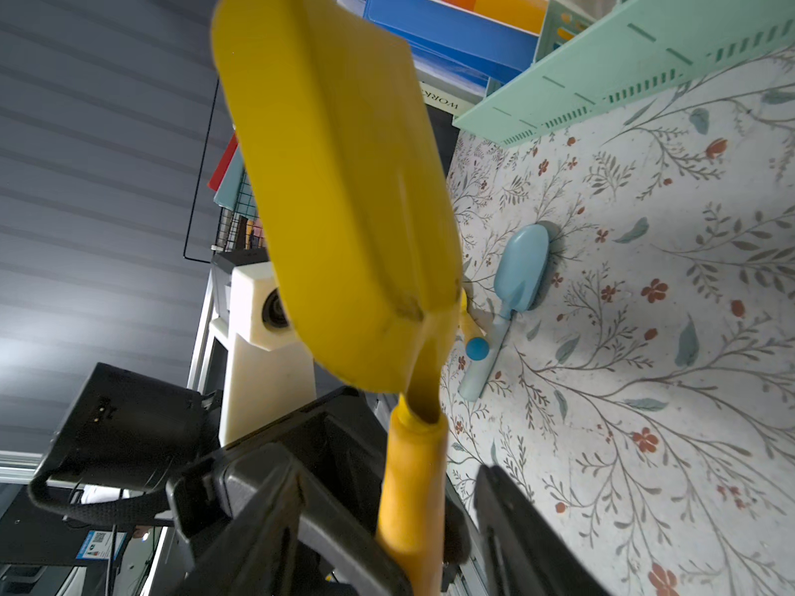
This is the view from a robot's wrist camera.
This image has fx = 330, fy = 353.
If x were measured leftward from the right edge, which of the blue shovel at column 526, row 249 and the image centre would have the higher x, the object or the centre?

the centre

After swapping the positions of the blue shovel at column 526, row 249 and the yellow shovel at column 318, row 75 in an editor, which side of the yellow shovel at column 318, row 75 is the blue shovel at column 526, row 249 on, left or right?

left

